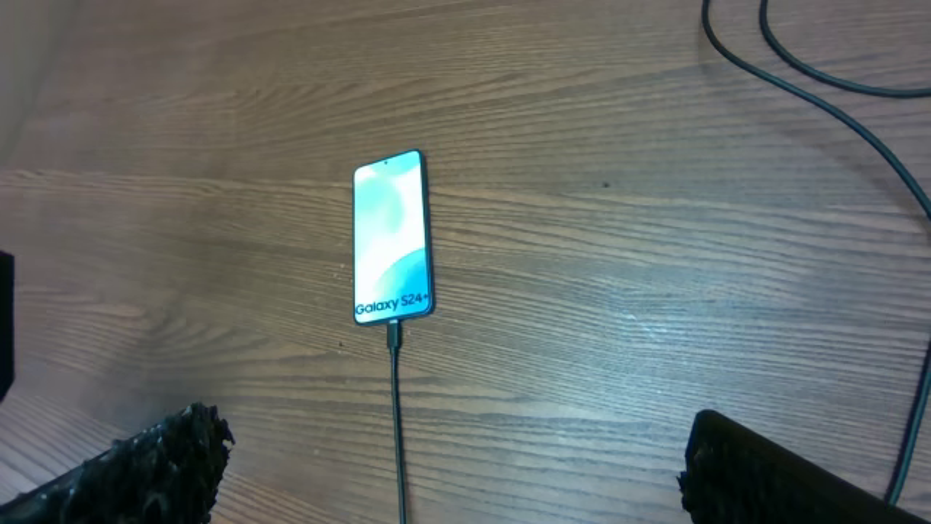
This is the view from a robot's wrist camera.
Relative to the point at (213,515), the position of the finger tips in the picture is higher.
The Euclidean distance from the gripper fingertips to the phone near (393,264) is 0.326 meters.
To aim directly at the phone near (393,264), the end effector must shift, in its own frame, down.
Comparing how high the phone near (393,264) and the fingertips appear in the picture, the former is higher.
